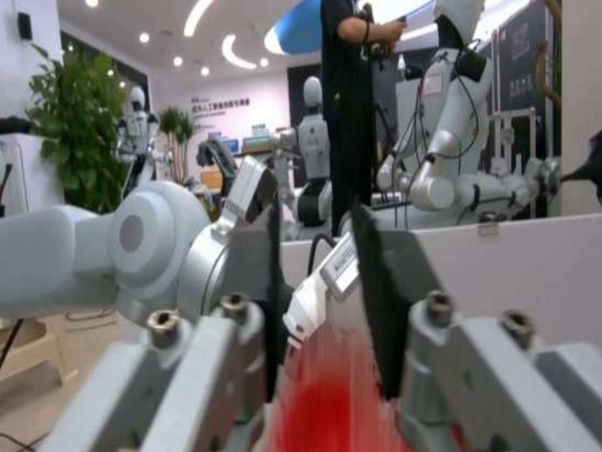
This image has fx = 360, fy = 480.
Q1. What's the depth to the spot at pixel (7,236) (m)? Round it.
A1. 0.3

Q2. How far away from the viewer does the spot at pixel (254,98) sit (m)? Round it.
A2. 6.2

Q3. Does the spot at pixel (22,45) appear closer to the camera than the spot at pixel (278,79) in this picture? (yes/no)
A3. yes

Q4. Is the spot at pixel (485,67) more distant from the camera than 2m? (yes/no)
A4. no

Q5. I'm checking: the spot at pixel (126,146) further than 2m from the camera? (yes/no)
A5. yes

Q6. The spot at pixel (254,98) from the spot at pixel (485,67), distance (m)? Round it.
A6. 5.3

